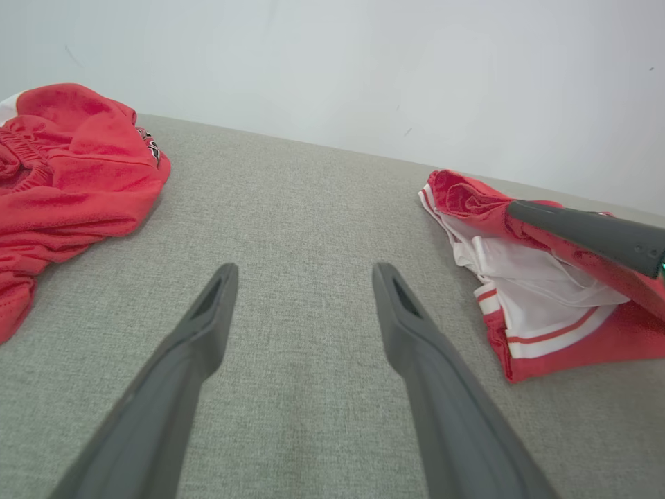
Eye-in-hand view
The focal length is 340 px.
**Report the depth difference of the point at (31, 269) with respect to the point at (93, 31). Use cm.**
-31

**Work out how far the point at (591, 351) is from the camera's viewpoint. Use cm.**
22

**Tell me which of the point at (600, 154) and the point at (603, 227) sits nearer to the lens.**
point at (603, 227)

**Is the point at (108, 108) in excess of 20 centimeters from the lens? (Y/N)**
Y.

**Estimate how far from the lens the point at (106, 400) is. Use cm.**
14

